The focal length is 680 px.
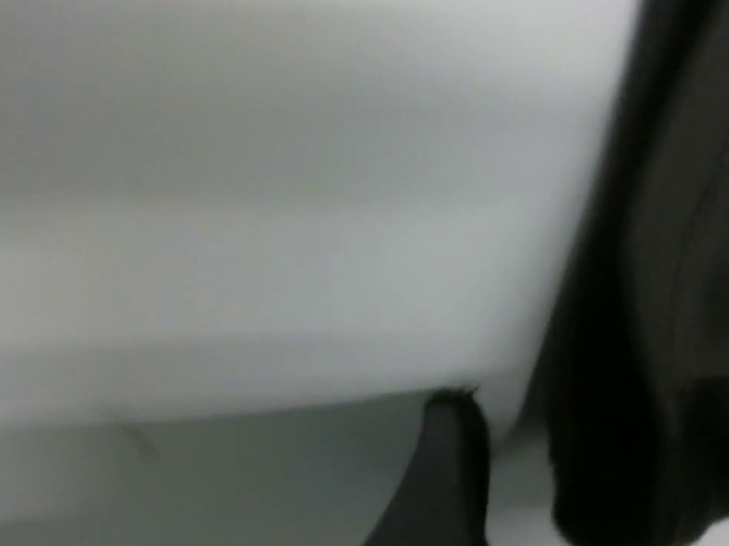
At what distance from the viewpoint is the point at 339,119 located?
9.2 cm

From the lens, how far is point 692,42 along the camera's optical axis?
0.317 feet

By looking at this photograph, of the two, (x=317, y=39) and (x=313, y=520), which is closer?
(x=317, y=39)

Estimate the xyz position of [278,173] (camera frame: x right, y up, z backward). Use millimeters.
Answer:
(-12, 14, -93)

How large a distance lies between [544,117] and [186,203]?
0.052 m

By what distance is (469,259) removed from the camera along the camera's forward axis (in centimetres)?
10.5

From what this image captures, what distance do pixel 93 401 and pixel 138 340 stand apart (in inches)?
0.44

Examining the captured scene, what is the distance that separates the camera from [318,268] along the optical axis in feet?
0.327

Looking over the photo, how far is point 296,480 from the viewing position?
4.42 inches

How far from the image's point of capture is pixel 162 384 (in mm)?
100

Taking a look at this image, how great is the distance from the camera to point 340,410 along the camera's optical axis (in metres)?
0.109

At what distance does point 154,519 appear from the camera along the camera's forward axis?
0.109 m

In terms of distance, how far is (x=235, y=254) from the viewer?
0.096 metres

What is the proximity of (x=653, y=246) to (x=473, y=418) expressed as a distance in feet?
0.130

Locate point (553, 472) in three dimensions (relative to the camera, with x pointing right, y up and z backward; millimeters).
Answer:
(35, -37, -125)

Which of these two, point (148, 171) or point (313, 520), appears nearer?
point (148, 171)

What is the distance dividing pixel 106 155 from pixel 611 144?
7.1 cm

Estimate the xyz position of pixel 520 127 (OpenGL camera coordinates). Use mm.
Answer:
(22, 21, -98)

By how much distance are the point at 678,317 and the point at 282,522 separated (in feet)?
0.242
